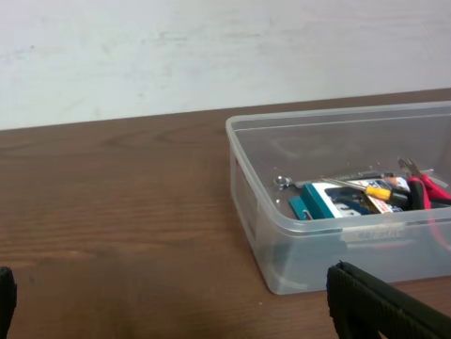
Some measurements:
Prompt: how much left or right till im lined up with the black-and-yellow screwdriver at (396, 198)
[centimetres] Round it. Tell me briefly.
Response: My estimate is 23cm right.

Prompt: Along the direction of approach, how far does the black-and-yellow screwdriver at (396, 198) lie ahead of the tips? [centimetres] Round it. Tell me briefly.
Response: Approximately 21cm.

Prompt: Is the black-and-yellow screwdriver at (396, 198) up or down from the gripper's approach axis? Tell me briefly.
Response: Go down.

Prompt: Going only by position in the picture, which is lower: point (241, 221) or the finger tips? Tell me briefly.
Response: In the picture, the finger tips appear lower than point (241, 221).

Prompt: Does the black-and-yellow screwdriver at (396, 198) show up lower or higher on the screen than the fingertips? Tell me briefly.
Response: The black-and-yellow screwdriver at (396, 198) is higher in the image.

